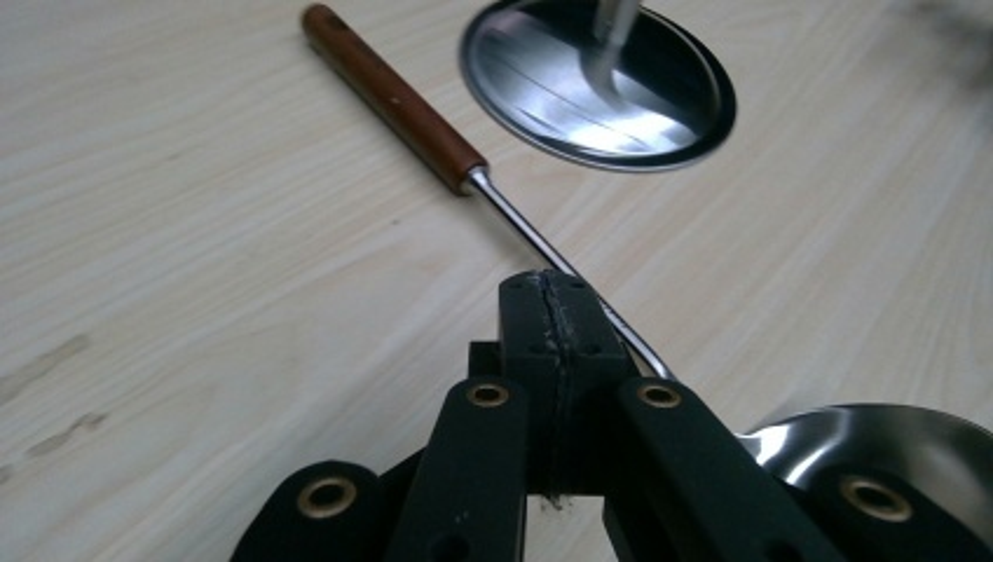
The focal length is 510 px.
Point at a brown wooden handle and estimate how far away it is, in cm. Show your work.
Location: (422, 127)
Edge pixels: (376, 111), (405, 83)
Span in the image = √((405 - 376)² + (111 - 83)²) = 40 px
Actual span ≈ 1.7 cm
Depth = focal length · actual span / span in the image = 510 · 1.7 / 40 = 21.7 cm
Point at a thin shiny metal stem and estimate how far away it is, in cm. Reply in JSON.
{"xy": [476, 181], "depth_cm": 19.9}
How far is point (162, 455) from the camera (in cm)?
14.5
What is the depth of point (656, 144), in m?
0.241
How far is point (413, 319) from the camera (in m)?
0.178
